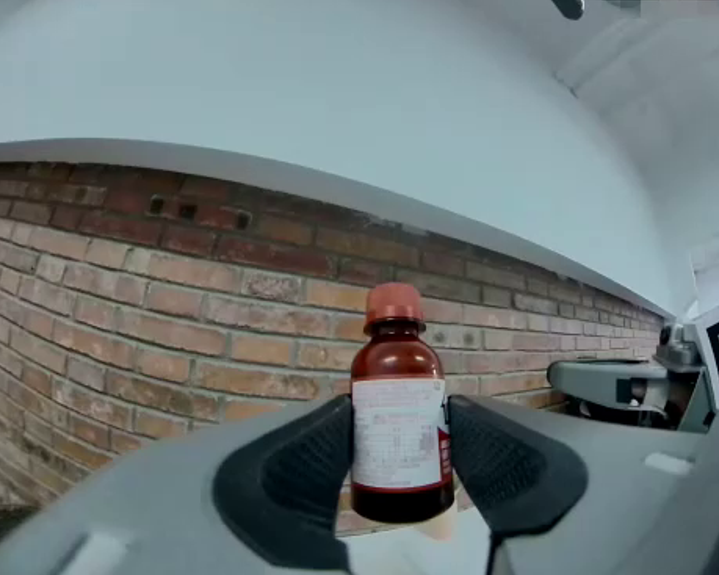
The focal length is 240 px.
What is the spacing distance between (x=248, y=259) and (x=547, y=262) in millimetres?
752

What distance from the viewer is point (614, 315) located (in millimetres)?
751

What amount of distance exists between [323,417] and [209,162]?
448 mm

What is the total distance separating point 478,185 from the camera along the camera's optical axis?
0.42 m

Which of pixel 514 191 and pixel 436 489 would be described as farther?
pixel 514 191

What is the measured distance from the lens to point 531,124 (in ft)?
1.75

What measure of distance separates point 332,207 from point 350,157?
146 millimetres

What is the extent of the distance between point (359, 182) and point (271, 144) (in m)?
0.15

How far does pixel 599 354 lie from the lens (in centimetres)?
66.2

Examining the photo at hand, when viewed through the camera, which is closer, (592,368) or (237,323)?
(592,368)

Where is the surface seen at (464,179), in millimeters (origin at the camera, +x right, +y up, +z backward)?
(206, 221, -418)

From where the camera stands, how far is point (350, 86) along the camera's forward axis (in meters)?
0.39

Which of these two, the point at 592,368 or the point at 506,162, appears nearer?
the point at 592,368

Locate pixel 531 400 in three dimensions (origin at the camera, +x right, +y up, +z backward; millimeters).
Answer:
(488, -338, -535)

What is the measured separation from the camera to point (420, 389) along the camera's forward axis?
88 mm

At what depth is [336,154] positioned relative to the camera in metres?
0.36

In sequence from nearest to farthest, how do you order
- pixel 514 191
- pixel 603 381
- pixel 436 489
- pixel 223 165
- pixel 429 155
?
1. pixel 436 489
2. pixel 603 381
3. pixel 223 165
4. pixel 429 155
5. pixel 514 191

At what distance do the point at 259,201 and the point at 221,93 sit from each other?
0.22m

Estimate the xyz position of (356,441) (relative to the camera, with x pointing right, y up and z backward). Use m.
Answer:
(-0.003, -0.066, -0.091)

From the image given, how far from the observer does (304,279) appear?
1.509 ft

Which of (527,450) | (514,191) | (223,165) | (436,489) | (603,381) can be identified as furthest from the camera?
(514,191)

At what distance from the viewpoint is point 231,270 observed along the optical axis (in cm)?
43.0

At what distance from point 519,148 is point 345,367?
2.300 ft
